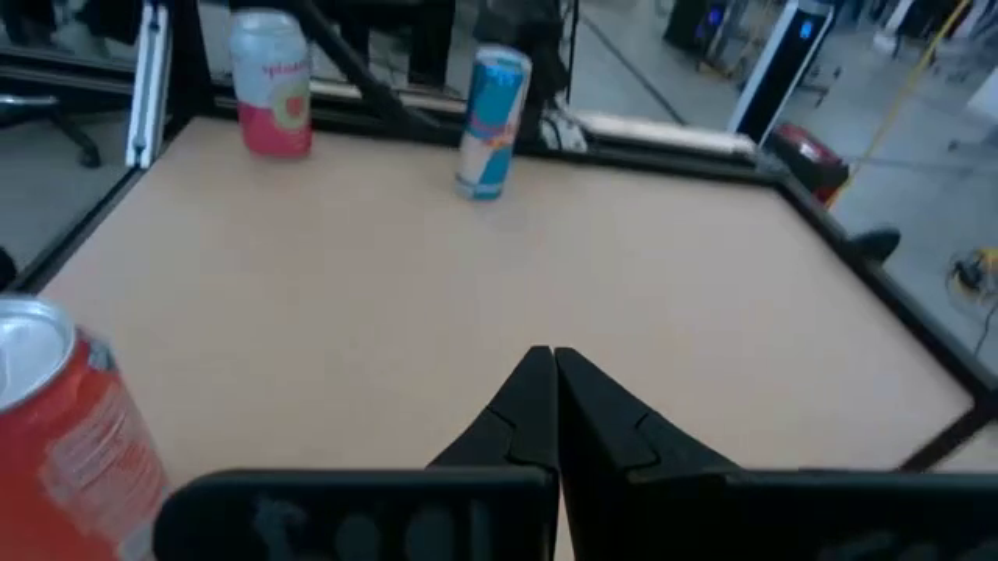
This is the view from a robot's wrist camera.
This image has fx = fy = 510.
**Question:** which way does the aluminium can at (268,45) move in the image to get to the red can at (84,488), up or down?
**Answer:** down

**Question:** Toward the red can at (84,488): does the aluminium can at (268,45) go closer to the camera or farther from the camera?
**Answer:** closer

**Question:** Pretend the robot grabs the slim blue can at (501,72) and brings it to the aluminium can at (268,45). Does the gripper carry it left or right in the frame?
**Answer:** left

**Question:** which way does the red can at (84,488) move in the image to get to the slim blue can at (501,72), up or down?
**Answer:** up

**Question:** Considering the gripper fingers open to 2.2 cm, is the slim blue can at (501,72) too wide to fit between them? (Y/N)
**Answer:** Y

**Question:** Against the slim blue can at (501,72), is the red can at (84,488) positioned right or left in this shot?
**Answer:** left

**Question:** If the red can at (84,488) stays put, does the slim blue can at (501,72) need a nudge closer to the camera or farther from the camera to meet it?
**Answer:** closer

